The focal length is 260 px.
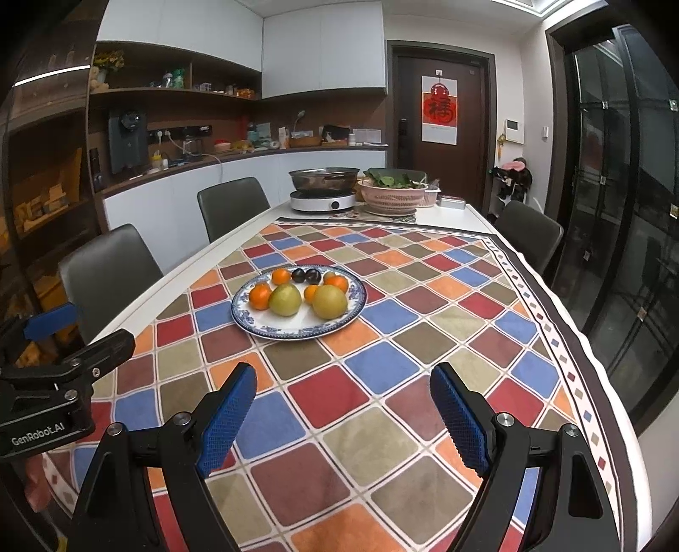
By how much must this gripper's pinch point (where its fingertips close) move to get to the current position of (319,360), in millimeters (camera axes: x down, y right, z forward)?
(47, -30, 183)

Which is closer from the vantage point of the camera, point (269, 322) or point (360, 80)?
point (269, 322)

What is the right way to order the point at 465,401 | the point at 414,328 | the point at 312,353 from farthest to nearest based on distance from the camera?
the point at 414,328 > the point at 312,353 > the point at 465,401

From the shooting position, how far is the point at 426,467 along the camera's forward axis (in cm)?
19.0

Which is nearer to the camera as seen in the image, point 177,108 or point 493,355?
point 493,355

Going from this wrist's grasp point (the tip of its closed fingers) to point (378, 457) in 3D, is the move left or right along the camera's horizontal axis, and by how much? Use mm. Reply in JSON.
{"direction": "right", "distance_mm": 31}

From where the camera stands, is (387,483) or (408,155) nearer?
(387,483)

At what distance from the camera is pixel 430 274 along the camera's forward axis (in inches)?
19.73

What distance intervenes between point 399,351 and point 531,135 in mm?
2319

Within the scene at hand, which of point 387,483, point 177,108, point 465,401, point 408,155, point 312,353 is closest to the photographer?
point 465,401

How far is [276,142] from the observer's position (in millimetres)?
1934

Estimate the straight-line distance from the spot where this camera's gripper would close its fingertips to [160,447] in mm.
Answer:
94

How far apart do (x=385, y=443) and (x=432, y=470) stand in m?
0.05

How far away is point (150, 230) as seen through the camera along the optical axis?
0.89 meters

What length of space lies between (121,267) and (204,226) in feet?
2.15

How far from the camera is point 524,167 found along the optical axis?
1600mm

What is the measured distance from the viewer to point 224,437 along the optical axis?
2.86 inches

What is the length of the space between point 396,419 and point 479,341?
0.18 metres

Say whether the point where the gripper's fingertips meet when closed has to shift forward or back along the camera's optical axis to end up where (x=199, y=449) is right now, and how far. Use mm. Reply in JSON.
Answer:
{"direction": "back", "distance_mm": 72}

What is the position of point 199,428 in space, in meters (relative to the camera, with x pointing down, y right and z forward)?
(0.042, -0.045, 0.065)

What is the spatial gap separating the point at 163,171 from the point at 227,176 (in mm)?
487

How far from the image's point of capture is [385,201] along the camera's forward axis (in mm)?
804

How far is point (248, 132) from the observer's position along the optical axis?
2008mm

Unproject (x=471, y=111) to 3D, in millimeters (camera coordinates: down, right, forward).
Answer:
(-1661, 1174, 1767)

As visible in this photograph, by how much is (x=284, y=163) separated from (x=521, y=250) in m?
1.86

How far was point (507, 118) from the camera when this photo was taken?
155.9 cm

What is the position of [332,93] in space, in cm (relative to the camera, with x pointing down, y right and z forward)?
(-159.3, -8.7, 164.8)
